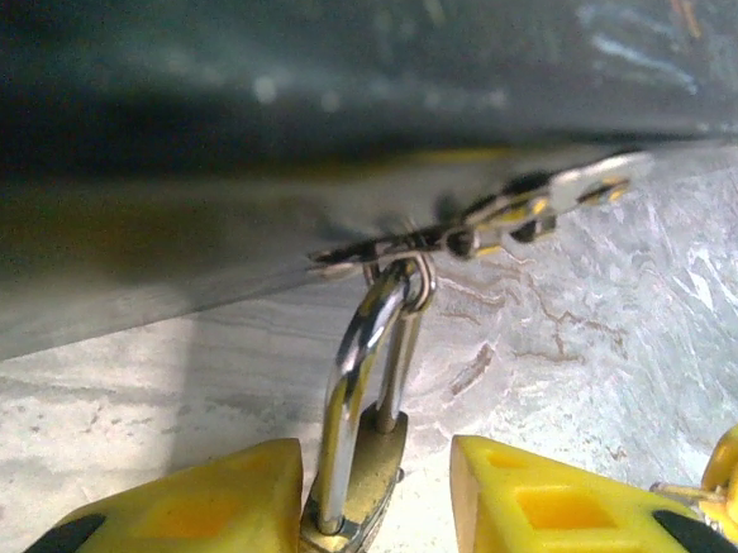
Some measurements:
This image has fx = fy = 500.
(1) What's the camera depth reading for the point at column 498, row 482? Use centimetres. Number only.
Solution: 7.1
(2) In three-dimensional space, how far apart are the point at column 129, row 499 and the point at column 631, row 282? Use centimetres. Number only.
Solution: 23.7
(3) Give the depth of the point at column 151, row 330 relative to the camera. Use centimetres. Number only.
Solution: 9.3
(4) If I drew a straight line from the point at column 151, row 330 to the point at column 498, row 482, how long would it be? Use centimetres. Number only.
Solution: 6.6
(5) depth of the point at column 322, row 410
Use centimetres. Number only.
Solution: 11.3
(6) What's the z-distance of the point at column 470, row 354 from the camera? Use centimetres. Number only.
Solution: 15.1
(7) Can you tell how far the point at column 129, row 499 is from the camera? Use centimetres. Number only.
Solution: 6.7
